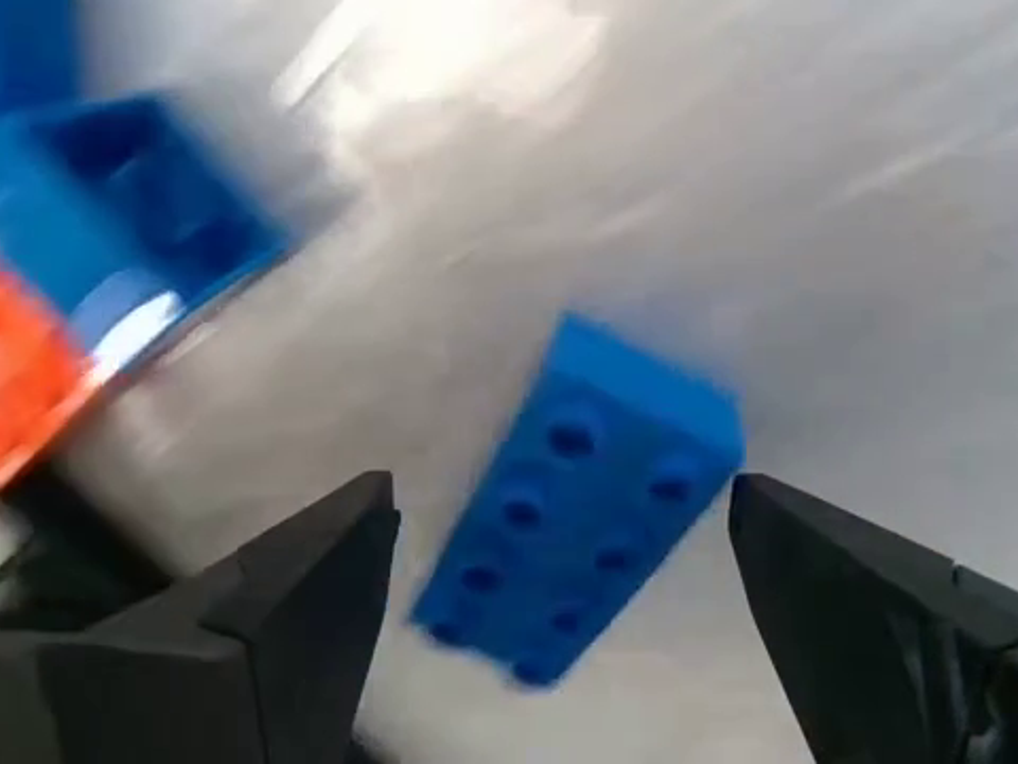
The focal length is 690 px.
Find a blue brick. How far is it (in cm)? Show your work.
Location: (618, 457)
Opposite edges: (488, 468), (662, 558)
Size in pixels = sqrt((662 - 488)^2 + (558 - 468)^2) = 196 px
Real size ≈ 3.1 cm
Distance from the camera = focal length * real size / size in pixels = 690 * 3.1 / 196 = 10.9 cm
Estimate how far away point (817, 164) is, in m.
0.093
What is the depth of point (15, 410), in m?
0.115
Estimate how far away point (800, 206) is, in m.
0.096
